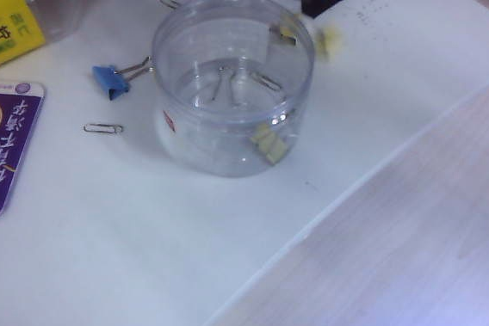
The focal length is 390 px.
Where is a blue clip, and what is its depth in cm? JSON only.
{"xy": [109, 81], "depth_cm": 29.2}
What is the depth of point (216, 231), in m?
0.26
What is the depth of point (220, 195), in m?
0.27
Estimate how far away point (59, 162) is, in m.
0.27
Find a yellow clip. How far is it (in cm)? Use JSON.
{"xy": [269, 143], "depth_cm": 28.8}
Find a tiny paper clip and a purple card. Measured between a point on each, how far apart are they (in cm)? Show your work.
Tiny paper clip: pixel (104, 129), depth ≈ 28.4 cm
Purple card: pixel (3, 141), depth ≈ 27.0 cm
Gap across the image ≈ 6.5 cm
Depth gap = 28.4 − 27.0 = 1.4 cm
Distance = √(gap across the image² + depth gap²) = √(6.5² + 1.4²) = 6.6 cm
